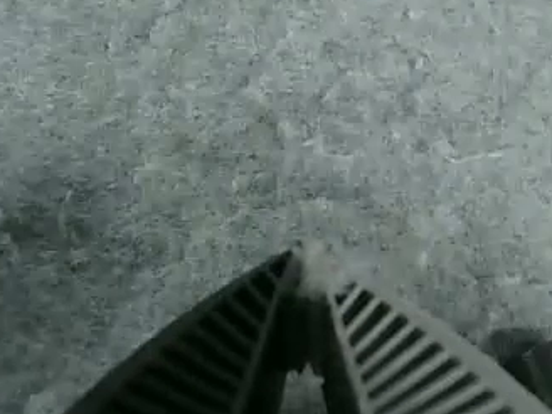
**Question:** Distance of the spot at pixel <411, 160> from the lens (centimetres)?
**Answer:** 24.0

**Question:** How far from the camera would you say the spot at pixel <122, 74> is (centimetres)?
**Answer:** 24.1

**Question:** Depth check: which is nearer the camera, the spot at pixel <530, 167> or the spot at pixel <212, 329>?
**Answer:** spot at pixel <212, 329>

**Question:** i need the depth for the spot at pixel <477, 300>
Measure in centimetres.
**Answer:** 22.2

